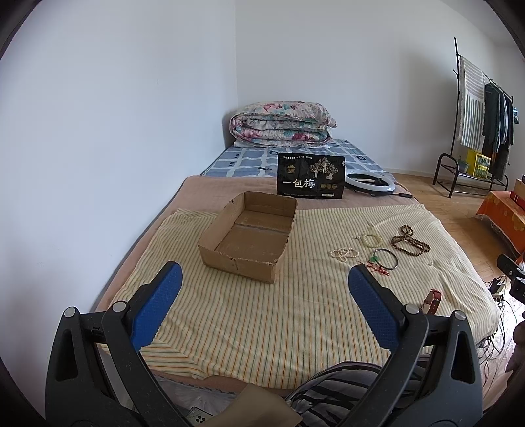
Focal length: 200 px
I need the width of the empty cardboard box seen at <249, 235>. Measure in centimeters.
Approximately 18.8 centimeters.

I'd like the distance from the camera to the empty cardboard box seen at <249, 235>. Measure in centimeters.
Approximately 51.2 centimeters.

